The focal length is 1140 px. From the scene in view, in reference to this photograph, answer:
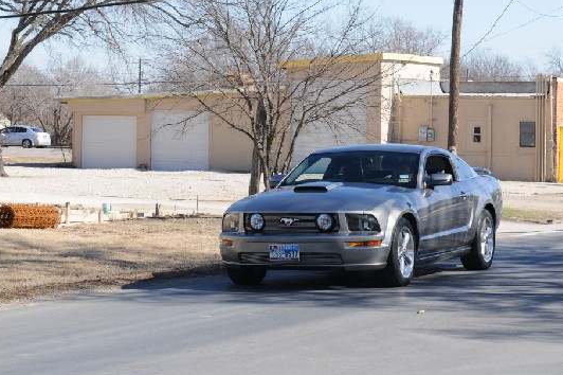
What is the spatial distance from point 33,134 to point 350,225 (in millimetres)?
66463

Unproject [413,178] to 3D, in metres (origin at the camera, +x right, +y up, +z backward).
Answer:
(1.58, 0.11, -13.65)

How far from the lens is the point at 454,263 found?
16.1 m

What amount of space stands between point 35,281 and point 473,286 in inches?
200

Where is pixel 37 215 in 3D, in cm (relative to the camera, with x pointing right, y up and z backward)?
(-394, -45, -1841)

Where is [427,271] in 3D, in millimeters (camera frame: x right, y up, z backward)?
(1914, -1107, -14988)

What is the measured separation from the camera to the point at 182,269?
14.6 meters

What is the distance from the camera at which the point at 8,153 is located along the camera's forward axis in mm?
71382

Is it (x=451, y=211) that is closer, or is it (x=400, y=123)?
(x=451, y=211)

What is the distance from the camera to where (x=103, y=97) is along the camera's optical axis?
178 ft

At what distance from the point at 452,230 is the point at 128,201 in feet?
52.7

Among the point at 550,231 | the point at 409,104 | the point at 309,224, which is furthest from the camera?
the point at 409,104

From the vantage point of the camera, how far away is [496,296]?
12317 mm

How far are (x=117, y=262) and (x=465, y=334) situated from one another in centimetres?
656

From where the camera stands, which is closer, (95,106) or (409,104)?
(409,104)

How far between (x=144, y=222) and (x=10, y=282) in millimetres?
7298

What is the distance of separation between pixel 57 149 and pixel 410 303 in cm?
6709

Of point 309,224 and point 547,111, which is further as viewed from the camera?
point 547,111

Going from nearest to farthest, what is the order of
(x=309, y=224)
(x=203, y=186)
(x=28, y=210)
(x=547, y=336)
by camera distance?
(x=547, y=336)
(x=309, y=224)
(x=28, y=210)
(x=203, y=186)

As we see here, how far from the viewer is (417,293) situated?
12494 mm

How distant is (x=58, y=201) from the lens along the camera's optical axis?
27932 mm

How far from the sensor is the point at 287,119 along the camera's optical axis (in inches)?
832

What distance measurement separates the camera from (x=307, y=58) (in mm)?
20822
